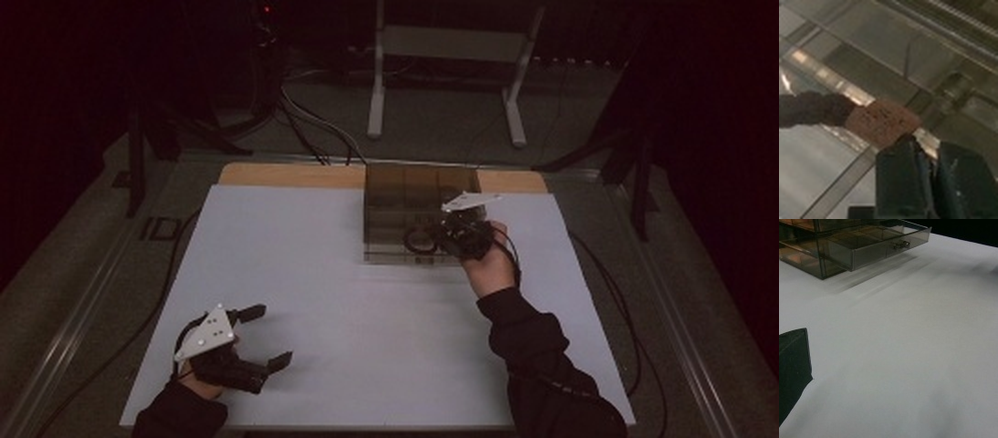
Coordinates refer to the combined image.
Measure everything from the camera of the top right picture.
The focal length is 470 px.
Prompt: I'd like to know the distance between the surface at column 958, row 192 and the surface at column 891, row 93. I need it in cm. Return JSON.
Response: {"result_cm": 10.8}

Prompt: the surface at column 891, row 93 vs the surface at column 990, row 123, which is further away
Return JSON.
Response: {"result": "surface at column 891, row 93"}

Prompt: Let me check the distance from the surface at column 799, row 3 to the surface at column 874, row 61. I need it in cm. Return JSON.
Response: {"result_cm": 3.8}

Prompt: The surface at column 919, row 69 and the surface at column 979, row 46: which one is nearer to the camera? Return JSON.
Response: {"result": "surface at column 979, row 46"}

